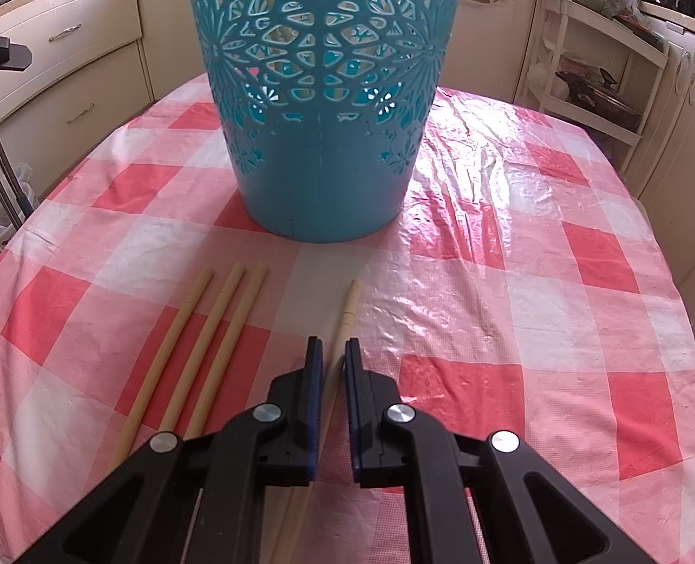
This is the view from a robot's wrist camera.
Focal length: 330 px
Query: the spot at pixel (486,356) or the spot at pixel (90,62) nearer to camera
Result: the spot at pixel (486,356)
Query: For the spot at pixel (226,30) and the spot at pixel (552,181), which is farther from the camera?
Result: the spot at pixel (552,181)
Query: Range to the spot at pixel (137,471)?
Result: 5.1 centimeters
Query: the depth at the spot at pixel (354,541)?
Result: 8.7 centimeters
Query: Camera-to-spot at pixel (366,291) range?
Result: 15.5 centimeters
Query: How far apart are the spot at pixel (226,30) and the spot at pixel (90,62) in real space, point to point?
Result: 130.7 centimeters
